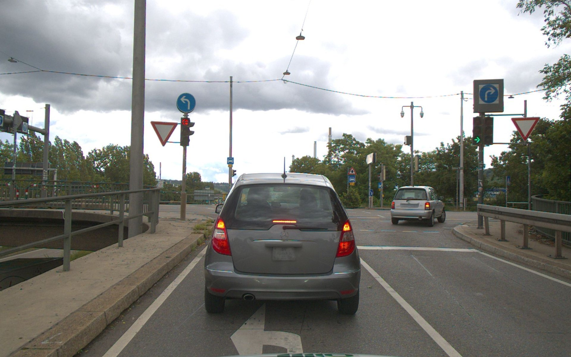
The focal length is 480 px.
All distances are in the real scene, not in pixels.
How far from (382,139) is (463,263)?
53.1 m

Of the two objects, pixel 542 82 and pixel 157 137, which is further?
pixel 542 82

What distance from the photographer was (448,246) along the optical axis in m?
11.7

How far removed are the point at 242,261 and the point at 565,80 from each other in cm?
2033

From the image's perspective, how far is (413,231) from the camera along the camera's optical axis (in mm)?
15448

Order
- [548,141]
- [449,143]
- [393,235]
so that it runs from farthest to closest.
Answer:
[449,143] → [548,141] → [393,235]

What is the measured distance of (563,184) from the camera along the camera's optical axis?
587 inches

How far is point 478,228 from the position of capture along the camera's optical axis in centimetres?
1530

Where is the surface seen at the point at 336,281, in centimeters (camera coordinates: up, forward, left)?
(-105, 499, -49)

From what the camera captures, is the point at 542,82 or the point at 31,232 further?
the point at 542,82

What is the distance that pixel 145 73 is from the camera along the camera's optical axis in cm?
1163

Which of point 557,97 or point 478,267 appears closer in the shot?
point 478,267

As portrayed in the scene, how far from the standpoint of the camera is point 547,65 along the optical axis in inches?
769

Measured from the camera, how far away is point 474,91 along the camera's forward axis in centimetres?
1546

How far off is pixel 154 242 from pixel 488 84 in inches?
452

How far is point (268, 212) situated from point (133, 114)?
279 inches

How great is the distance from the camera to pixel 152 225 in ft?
44.3

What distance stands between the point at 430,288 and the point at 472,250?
15.4 ft

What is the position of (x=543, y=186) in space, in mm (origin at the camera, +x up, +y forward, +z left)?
(-381, 17255, -9089)

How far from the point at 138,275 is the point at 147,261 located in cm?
109

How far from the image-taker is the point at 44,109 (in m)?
40.6

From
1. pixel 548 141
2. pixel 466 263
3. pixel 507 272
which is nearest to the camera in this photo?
pixel 507 272

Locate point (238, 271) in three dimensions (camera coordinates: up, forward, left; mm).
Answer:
(-938, 4951, 527)
